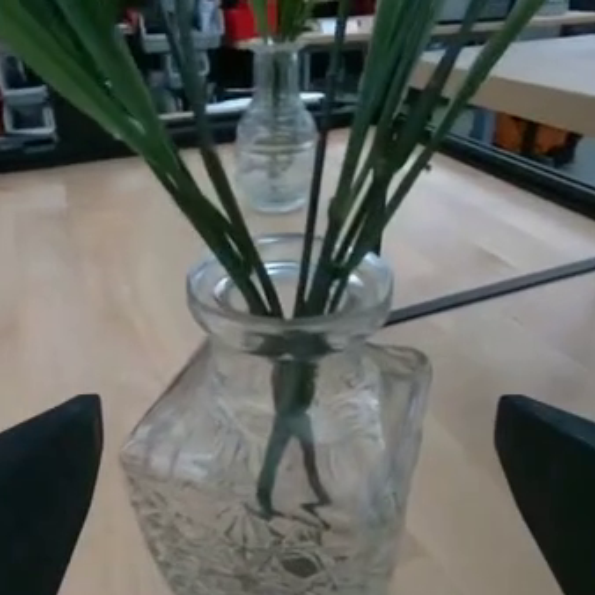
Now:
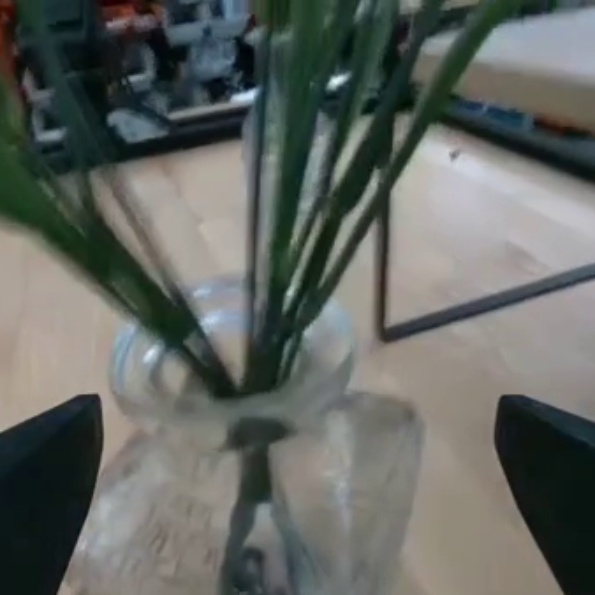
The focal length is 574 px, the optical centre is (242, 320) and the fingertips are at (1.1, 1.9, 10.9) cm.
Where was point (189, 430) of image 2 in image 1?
[249, 337]
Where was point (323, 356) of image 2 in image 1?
[366, 293]
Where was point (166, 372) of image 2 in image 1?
[232, 297]
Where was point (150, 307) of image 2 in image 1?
[220, 245]
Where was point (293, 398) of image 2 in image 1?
[339, 320]
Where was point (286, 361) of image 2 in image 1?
[332, 299]
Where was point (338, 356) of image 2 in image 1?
[380, 294]
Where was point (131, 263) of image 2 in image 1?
[204, 202]
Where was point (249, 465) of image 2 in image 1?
[294, 376]
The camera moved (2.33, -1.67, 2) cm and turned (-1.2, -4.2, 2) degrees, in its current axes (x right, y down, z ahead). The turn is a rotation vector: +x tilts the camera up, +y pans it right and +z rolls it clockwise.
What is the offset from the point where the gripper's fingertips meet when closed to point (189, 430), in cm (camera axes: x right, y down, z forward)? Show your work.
Same point in image 1: (249, 337)
Lens distortion: small
Corrected for the turn = (249, 337) rotated by (1.2, 4.2, -2) degrees = (292, 324)
Disparity in y = 324 − 430 = -106 px
Pixels from centre = 324 − 320 = 4 px
Depth = (focal length × move down − pixels from centre × move ahead) ÷ disparity = (574 × (-1.67) − 4 × 2) ÷ (-106) = (-958.58 − 8) ÷ (-106) = -966.58 ÷ (-106) = 9.1 cm
Right of the camera = (x − centre x) × depth ÷ focal length = (189 − 242) × 9.1 ÷ 574 = -0.8 cm
Down from the camera = (y − centre y) × depth ÷ focal length = (430 − 320) × 9.1 ÷ 574 = 1.7 cm
Offset = (right, down, depth) − fingertips = (-0.8, 1.7, 9.1) − (1.1, 1.9, 10.9) = (-1.9, -0.2, -1.8) cm
Between the fingers? yes
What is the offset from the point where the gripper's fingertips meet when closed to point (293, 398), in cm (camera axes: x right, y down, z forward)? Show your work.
Same point in image 1: (339, 320)
Lens distortion: small
Corrected for the turn = (339, 320) rotated by (1.2, 4.2, -2) degrees = (383, 304)
Disparity in y = 304 − 398 = -94 px
Pixels from centre = 304 − 320 = -16 px
Depth = (focal length × move down − pixels from centre × move ahead) ÷ disparity = (574 × (-1.67) − (-16) × 2) ÷ (-94) = (-958.58 − (-32)) ÷ (-94) = -926.58 ÷ (-94) = 9.9 cm
Right of the camera = (x − centre x) × depth ÷ focal length = (293 − 242) × 9.9 ÷ 574 = 0.9 cm
Down from the camera = (y − centre y) × depth ÷ focal length = (398 − 320) × 9.9 ÷ 574 = 1.3 cm
Offset = (right, down, depth) − fingertips = (0.9, 1.3, 9.9) − (1.1, 1.9, 10.9) = (-0.2, -0.6, -1.0) cm
Between the fingers? yes
